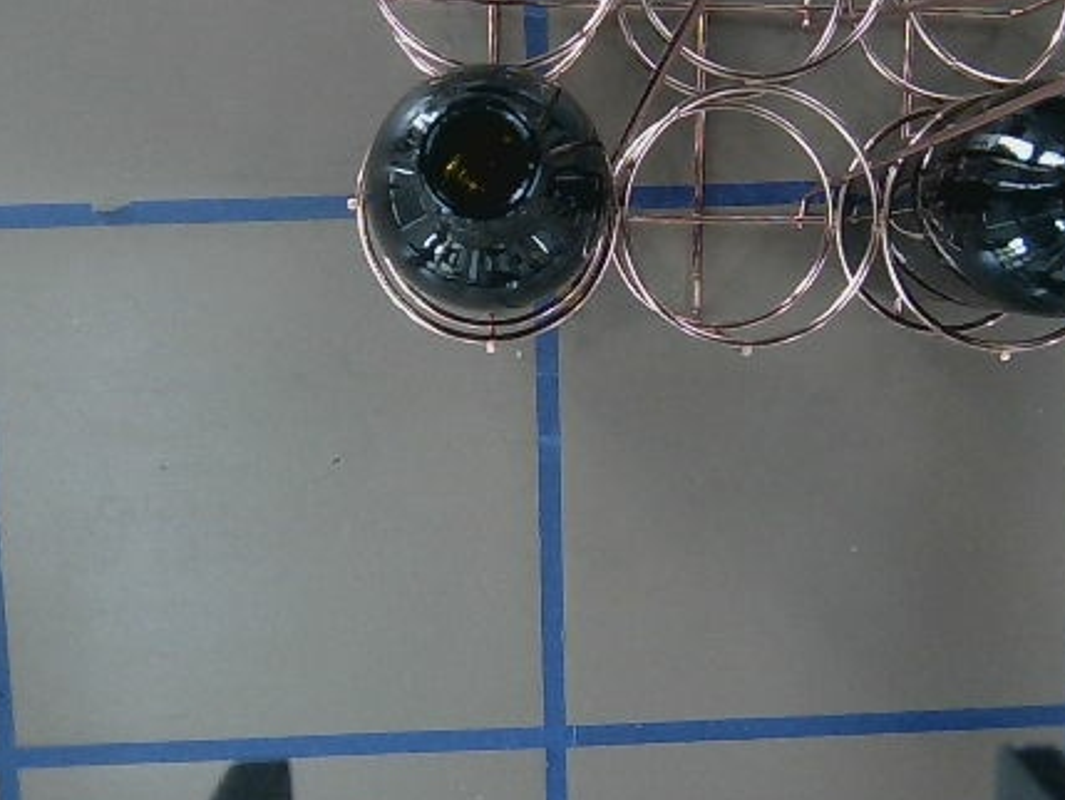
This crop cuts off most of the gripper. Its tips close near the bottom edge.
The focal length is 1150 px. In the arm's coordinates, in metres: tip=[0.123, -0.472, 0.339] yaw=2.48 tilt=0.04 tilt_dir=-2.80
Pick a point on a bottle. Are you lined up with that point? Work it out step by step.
Bottle: at (487, 177)
Going straight down, the gripper lands at: (567, 438)
Error right in the image: about -0.022 m
Error up in the image: about 0.090 m
Image right, in the arm's axes = (cos(yaw), sin(yaw)) = (cos(2.48), sin(2.48)) = (-0.789, 0.614)
Image up, in the arm's axes = (-sin(yaw), cos(yaw)) = (-0.614, -0.789)
Move = error right * image right + error up * image up = -0.022 * (-0.789, 0.614) + 0.090 * (-0.614, -0.789) = (-0.038, -0.085) m
New position = tip + move = (0.123, -0.472) + (-0.038, -0.085) = (0.085, -0.557) m
Length of the move = sqrt((-0.038)^2 + (-0.085)^2) = 0.093 m
Lined up (within 0.02 m)? 0.093 >= 0.02, so no
